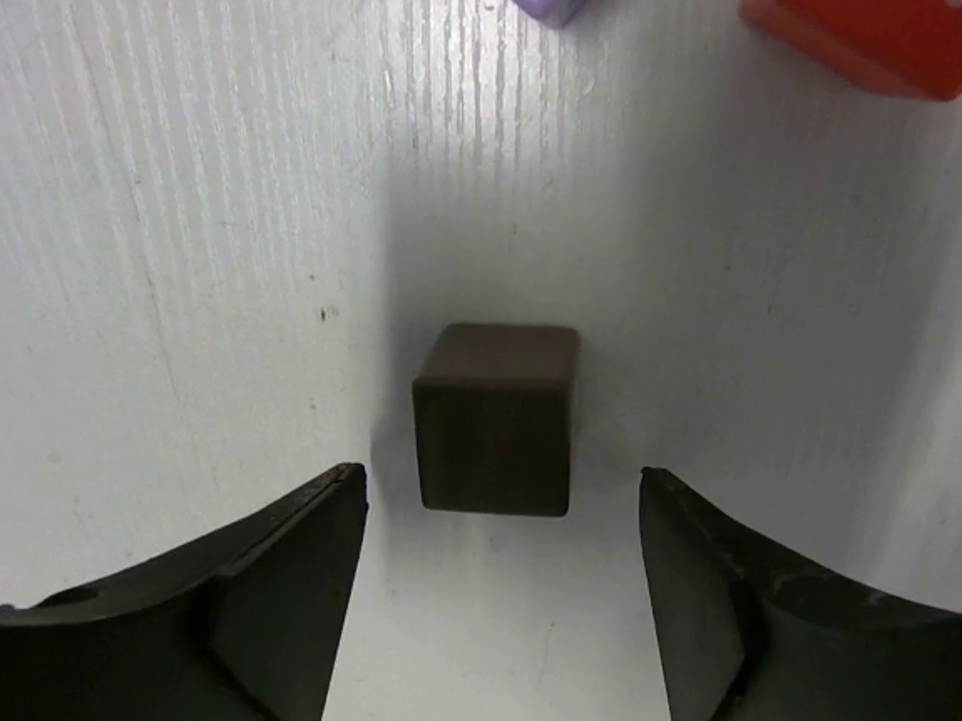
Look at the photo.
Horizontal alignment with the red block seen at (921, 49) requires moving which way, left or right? Right.
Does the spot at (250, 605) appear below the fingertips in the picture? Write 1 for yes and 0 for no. 1.
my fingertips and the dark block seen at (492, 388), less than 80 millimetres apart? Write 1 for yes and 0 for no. 1
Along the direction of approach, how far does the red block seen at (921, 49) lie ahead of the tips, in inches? Around 0.3 inches.
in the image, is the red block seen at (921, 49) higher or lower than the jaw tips Higher.
